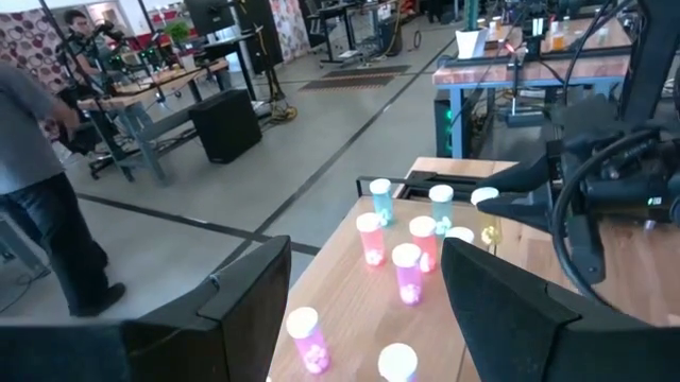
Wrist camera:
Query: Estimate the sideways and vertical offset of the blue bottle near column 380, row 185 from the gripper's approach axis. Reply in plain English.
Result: In the tool frame, pointing the fingers straight at the blue bottle near column 380, row 185 calls for a shift of 38 mm right and 85 mm down.
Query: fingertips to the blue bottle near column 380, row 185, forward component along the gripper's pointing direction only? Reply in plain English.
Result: Measured along the approach axis, the fingertips are short of the blue bottle near column 380, row 185 by 323 mm.
